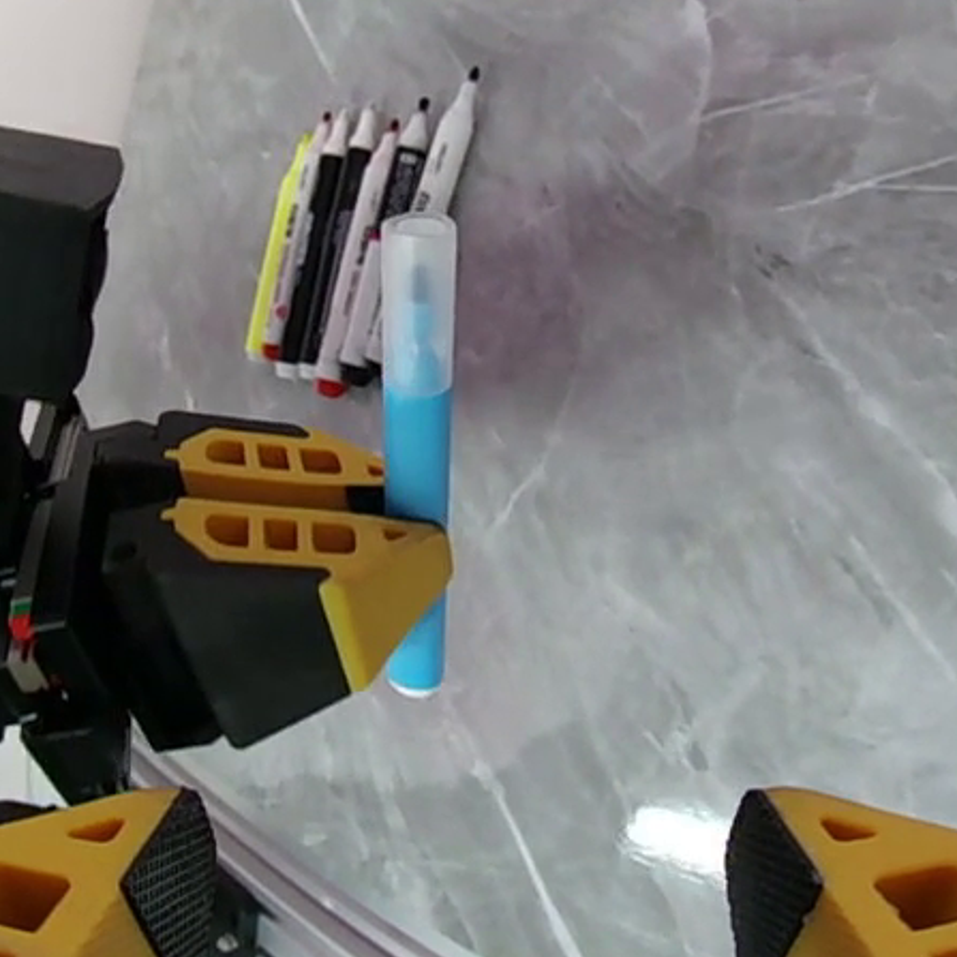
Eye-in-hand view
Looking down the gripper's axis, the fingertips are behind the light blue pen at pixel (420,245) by 12 centimetres.
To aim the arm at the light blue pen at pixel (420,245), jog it 1 centimetre left and 3 centimetres up.
